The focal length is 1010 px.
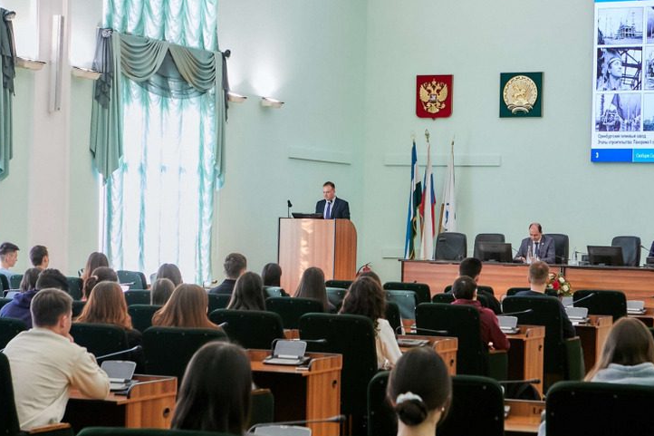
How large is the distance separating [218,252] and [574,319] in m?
6.51

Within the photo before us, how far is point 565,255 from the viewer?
507 inches

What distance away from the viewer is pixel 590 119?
14.6m

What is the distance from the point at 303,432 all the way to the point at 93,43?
919 centimetres

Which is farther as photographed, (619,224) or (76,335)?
(619,224)

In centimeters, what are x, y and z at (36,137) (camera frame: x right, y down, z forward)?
(-305, -84, 1086)

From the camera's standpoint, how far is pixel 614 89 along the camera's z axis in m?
14.3

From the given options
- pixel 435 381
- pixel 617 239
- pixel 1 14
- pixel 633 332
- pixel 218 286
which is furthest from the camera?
pixel 617 239

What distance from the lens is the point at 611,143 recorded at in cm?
1432

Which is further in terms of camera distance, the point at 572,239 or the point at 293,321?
the point at 572,239

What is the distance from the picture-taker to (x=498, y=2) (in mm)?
15318

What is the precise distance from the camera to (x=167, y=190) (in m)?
12.9

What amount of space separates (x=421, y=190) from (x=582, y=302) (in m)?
6.85

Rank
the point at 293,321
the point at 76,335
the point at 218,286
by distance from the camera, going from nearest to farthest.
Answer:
the point at 76,335 → the point at 293,321 → the point at 218,286

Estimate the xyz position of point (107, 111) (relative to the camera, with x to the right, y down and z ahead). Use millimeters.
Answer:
(-2476, -1195, 11633)

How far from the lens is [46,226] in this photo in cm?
1091

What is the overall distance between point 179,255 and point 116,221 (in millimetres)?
1204

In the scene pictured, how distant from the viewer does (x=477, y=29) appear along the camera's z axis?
50.7 feet

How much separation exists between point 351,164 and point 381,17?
7.90ft

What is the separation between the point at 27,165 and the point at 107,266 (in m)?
3.07

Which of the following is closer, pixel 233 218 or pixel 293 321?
pixel 293 321

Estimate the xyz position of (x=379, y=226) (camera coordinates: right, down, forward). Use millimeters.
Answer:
(839, 129, 15981)

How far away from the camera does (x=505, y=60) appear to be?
15225 millimetres
